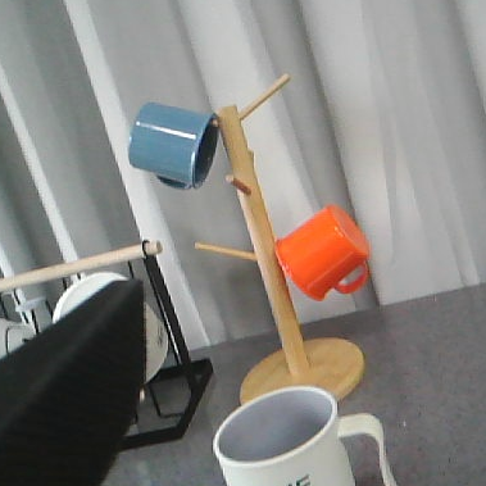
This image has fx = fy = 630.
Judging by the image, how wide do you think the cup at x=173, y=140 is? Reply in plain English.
8.0 centimeters or so.

